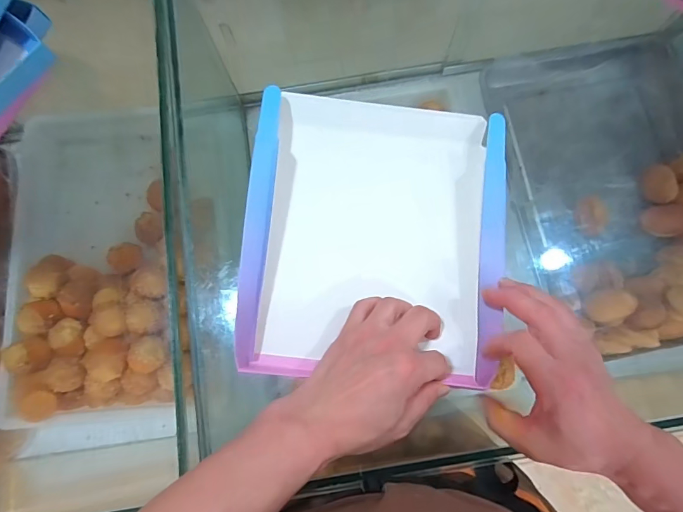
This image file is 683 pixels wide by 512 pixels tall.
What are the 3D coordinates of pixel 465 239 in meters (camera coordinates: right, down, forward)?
(0.125, -0.016, 0.395)

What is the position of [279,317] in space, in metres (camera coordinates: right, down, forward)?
(-0.062, 0.061, 0.388)

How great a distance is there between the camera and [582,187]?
0.780m

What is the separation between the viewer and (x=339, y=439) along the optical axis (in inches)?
11.10

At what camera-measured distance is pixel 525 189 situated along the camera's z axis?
0.749m

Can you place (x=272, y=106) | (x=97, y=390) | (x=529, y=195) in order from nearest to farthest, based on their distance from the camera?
1. (x=272, y=106)
2. (x=97, y=390)
3. (x=529, y=195)

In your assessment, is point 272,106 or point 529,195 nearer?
point 272,106

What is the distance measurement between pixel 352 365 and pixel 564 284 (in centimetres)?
51.5

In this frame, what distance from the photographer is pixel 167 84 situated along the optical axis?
1.476 ft

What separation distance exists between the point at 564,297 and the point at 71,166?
0.930m

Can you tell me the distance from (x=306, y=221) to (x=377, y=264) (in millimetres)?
87

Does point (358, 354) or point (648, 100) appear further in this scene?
point (648, 100)

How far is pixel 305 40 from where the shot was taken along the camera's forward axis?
2100 mm

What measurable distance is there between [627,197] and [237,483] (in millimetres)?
842

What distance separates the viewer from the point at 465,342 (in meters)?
0.374

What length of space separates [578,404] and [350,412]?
17.2cm

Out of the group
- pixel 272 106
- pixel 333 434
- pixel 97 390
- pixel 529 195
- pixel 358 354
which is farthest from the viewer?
pixel 529 195

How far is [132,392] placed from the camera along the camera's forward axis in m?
0.634

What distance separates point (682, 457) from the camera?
0.287 metres

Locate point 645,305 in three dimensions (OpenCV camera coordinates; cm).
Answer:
(48.8, 8.0, 63.0)

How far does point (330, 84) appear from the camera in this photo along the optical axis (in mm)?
794

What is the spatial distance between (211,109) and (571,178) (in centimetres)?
70.2

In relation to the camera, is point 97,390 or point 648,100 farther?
point 648,100
